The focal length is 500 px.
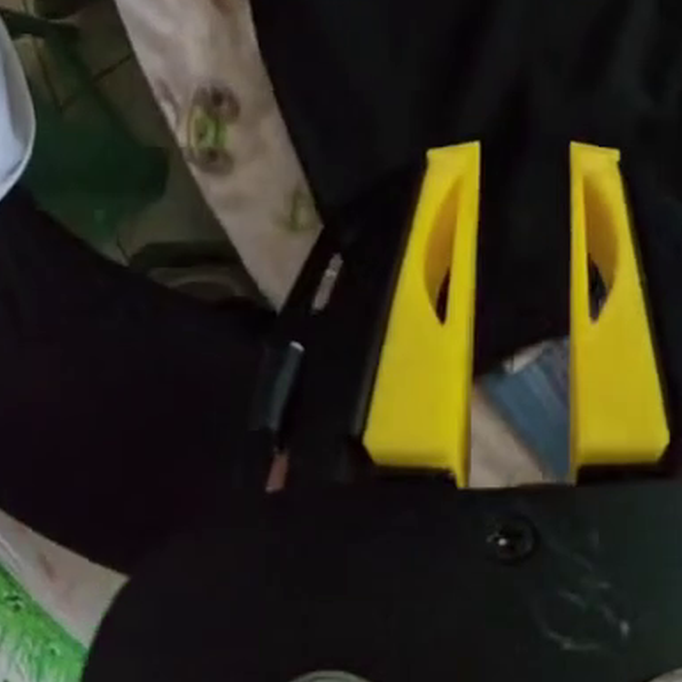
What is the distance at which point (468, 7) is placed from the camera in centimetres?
19.9

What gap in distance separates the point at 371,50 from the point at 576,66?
0.112 m

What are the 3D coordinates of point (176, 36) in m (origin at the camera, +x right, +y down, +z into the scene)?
(-0.096, -0.141, 0.225)

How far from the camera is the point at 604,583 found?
1.88 inches

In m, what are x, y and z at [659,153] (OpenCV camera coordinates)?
(0.175, -0.098, 0.221)

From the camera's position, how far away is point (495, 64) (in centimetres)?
20.8

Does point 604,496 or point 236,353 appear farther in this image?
point 236,353

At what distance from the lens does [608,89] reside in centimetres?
21.2

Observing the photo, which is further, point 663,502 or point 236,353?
point 236,353

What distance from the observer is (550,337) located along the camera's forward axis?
0.845 ft

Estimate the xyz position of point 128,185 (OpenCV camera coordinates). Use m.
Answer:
(-0.271, -0.165, 0.596)

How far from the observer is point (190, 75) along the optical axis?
23.1 centimetres

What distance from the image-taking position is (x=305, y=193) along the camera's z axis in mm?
244

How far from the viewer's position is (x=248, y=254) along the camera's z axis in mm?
260

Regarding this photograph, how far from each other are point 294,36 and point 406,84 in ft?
0.191

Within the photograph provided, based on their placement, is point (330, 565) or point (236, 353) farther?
point (236, 353)

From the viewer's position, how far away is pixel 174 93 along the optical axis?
9.33 inches

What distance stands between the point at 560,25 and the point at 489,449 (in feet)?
0.799

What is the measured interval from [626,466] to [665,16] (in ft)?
0.930

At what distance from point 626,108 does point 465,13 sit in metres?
0.105

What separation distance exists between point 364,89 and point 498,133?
7.0 cm
